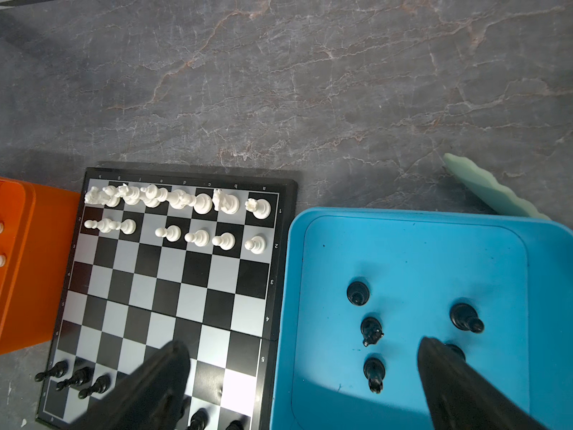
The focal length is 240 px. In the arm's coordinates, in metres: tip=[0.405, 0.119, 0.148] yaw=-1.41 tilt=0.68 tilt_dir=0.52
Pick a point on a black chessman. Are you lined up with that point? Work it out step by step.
Black chessman: pixel (57, 371)
Where the gripper would land if lowered straight down: (339, 296)
Error right in the image ≈ -0.310 m
Error up in the image ≈ -0.082 m
Image right, in the arm's axes = (cos(yaw), sin(yaw)) = (cos(-1.41), sin(-1.41)) = (0.160, -0.987)
Image up, in the arm's axes = (-sin(yaw), cos(yaw)) = (0.987, 0.160)
Move = error right × image right + error up × image up = -0.310 × (0.160, -0.987) + (-0.082) × (0.987, 0.160) = (-0.131, 0.293) m
Target = tip + move = (0.405, 0.119) + (-0.131, 0.293) = (0.274, 0.412) m
Length of the move = √((-0.131)² + 0.293²) = 0.321 m
Lined up (within 0.02 m)? 0.321 ≥ 0.02, so no
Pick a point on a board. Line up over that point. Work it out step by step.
Board: pixel (150, 290)
Where the gripper would land if lowered straight down: (339, 296)
Error right in the image ≈ -0.197 m
Error up in the image ≈ 0.002 m
Image right, in the arm's axes = (cos(yaw), sin(yaw)) = (cos(-1.41), sin(-1.41)) = (0.160, -0.987)
Image up, in the arm's axes = (-sin(yaw), cos(yaw)) = (0.987, 0.160)
Move = error right × image right + error up × image up = -0.197 × (0.160, -0.987) + 0.002 × (0.987, 0.160) = (-0.030, 0.195) m
Target = tip + move = (0.405, 0.119) + (-0.030, 0.195) = (0.375, 0.314) m
Length of the move = √((-0.030)² + 0.195²) = 0.197 m
Lined up to begin with (within 0.02 m)? 0.197 ≥ 0.02, so no
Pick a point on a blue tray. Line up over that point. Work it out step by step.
Blue tray: pixel (509, 264)
Where the gripper would land if lowered straight down: (339, 296)
Error right in the image ≈ 0.136 m
Error up in the image ≈ 0.028 m
Image right, in the arm's axes = (cos(yaw), sin(yaw)) = (cos(-1.41), sin(-1.41)) = (0.160, -0.987)
Image up, in the arm's axes = (-sin(yaw), cos(yaw)) = (0.987, 0.160)
Move = error right × image right + error up × image up = 0.136 × (0.160, -0.987) + 0.028 × (0.987, 0.160) = (0.049, -0.130) m
Target = tip + move = (0.405, 0.119) + (0.049, -0.130) = (0.454, -0.011) m
Length of the move = √(0.049² + (-0.130)²) = 0.139 m
Lined up to begin with (within 0.02 m)? 0.139 ≥ 0.02, so no
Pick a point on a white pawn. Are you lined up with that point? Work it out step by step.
White pawn: pixel (225, 240)
Where the gripper would land if lowered straight down: (339, 296)
Error right in the image ≈ -0.103 m
Error up in the image ≈ 0.048 m
Image right, in the arm's axes = (cos(yaw), sin(yaw)) = (cos(-1.41), sin(-1.41)) = (0.160, -0.987)
Image up, in the arm's axes = (-sin(yaw), cos(yaw)) = (0.987, 0.160)
Move = error right × image right + error up × image up = -0.103 × (0.160, -0.987) + 0.048 × (0.987, 0.160) = (0.031, 0.109) m
Target = tip + move = (0.405, 0.119) + (0.031, 0.109) = (0.436, 0.228) m
Length of the move = √(0.031² + 0.109²) = 0.113 m
Lined up (within 0.02 m)? 0.113 ≥ 0.02, so no
